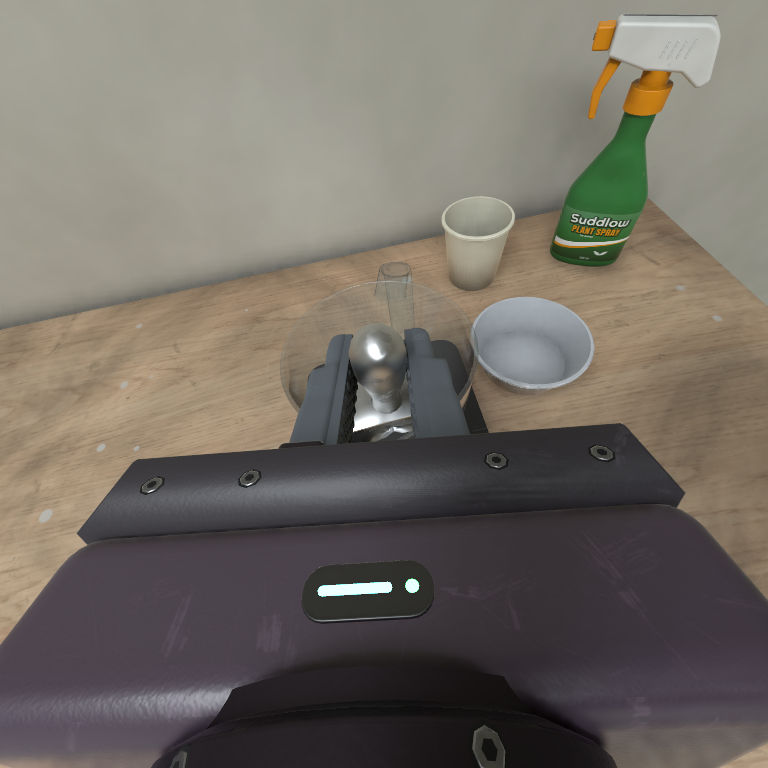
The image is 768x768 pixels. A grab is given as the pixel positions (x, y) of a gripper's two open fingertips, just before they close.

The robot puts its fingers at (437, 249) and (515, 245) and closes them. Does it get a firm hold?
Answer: Yes

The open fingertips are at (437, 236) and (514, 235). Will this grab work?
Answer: Yes

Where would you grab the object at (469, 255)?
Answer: [[437, 239], [514, 240]]

